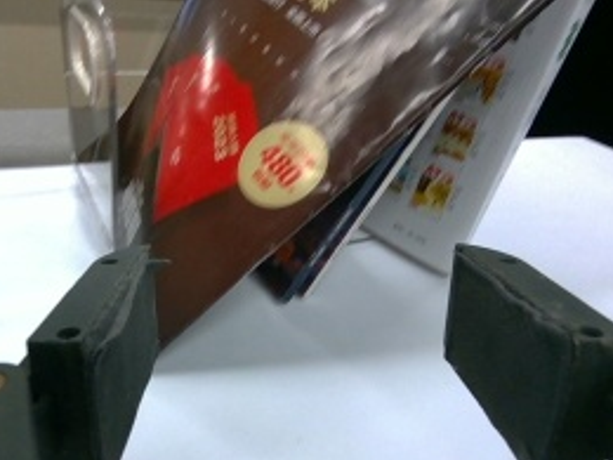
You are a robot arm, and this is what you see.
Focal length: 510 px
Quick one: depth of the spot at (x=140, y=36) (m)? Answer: 1.455m or so.
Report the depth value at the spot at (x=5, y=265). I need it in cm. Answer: The camera is 28.5cm from the spot at (x=5, y=265).
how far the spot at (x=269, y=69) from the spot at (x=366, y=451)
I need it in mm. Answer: Just about 184mm.
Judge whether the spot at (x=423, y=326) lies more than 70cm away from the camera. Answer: No.
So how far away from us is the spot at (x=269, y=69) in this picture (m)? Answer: It's 0.254m away.
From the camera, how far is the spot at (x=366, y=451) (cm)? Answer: The camera is 22.1cm from the spot at (x=366, y=451).
